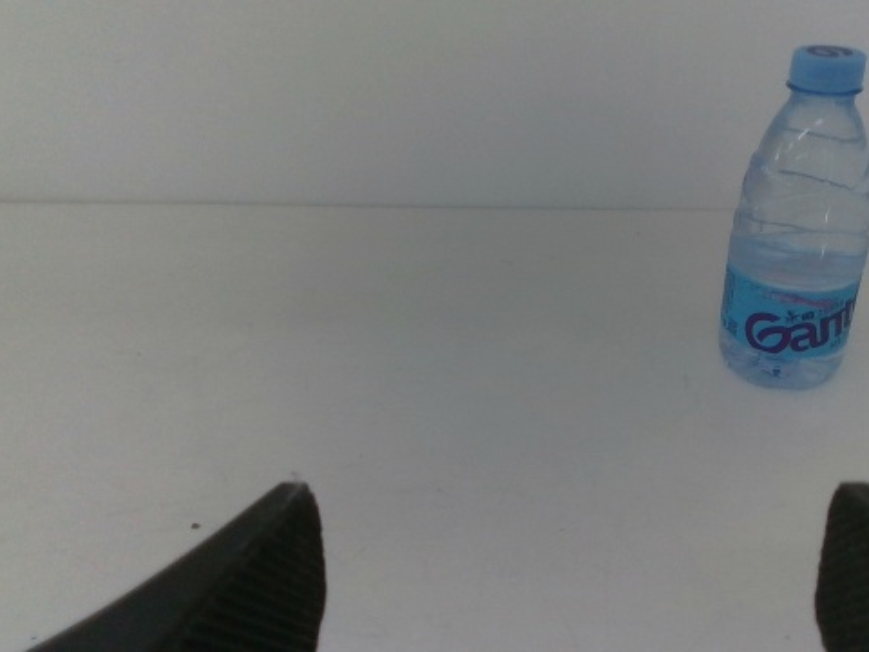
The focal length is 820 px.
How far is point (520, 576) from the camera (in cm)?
32.4
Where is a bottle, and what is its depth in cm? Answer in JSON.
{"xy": [801, 236], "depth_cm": 38.9}
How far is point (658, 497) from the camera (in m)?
0.363
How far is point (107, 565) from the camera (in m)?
0.328
